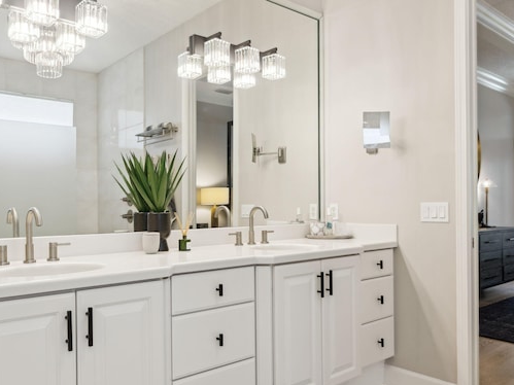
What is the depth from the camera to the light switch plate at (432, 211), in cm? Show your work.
Edges: (420, 212), (448, 212)
Physical size across the view: about 15.6 cm
Size in pixels = 448 - 420 = 28 px
Focal length: about 440 px
Distance from the camera = focal length * physical size / size in pixels = 440 * 15.6 / 28 = 245.1 cm
